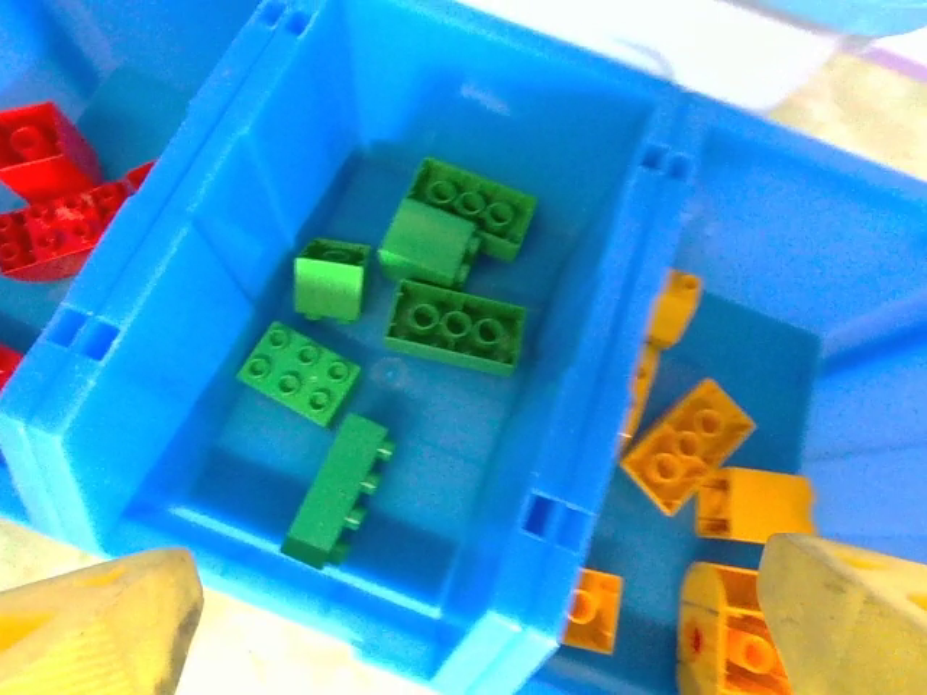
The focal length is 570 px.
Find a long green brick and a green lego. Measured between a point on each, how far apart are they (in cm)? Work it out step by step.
Long green brick: at (329, 514), depth ~ 23.3 cm
Green lego: at (458, 329), depth ~ 27.8 cm
Offset across the image ~ 9.4 cm
Depth offset = 27.8 - 23.3 = 4.5 cm
Distance = sqrt(offset across the image**2 + depth offset**2) = sqrt(9.4**2 + 4.5**2) = 10.4 cm
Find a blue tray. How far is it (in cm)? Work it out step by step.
Pixel: (652, 177)
Edges: (389, 666), (625, 68)
Size in pixels = sqrt((625 - 389)**2 + (666 - 68)**2) = 643 px
Real size ~ 24.0 cm
Depth = focal length * real size / size in pixels = 570 * 24.0 / 643 = 21.3 cm
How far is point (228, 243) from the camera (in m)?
0.211
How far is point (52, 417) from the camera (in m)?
0.161
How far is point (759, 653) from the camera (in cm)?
22.6
